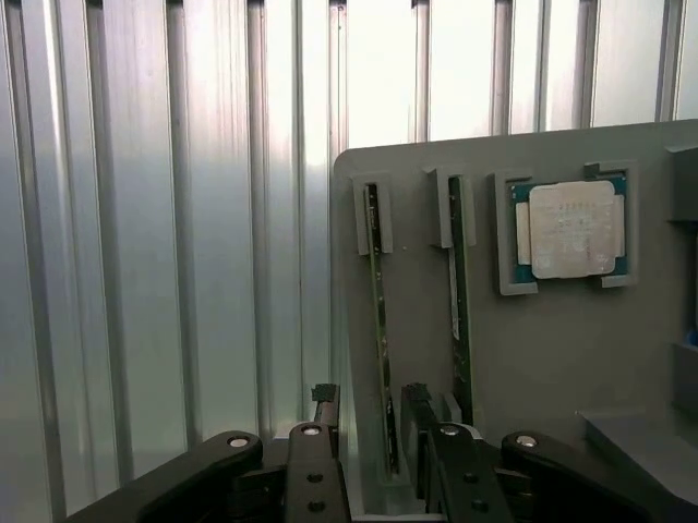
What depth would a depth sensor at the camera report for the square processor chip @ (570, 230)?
19.4 centimetres

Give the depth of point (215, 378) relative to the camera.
22.9 centimetres

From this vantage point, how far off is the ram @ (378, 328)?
20.1 centimetres

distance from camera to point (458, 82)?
21.0 centimetres

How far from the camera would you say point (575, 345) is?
21.2 centimetres

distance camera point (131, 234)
22.2 centimetres

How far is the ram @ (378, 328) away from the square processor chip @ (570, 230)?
9.8 centimetres

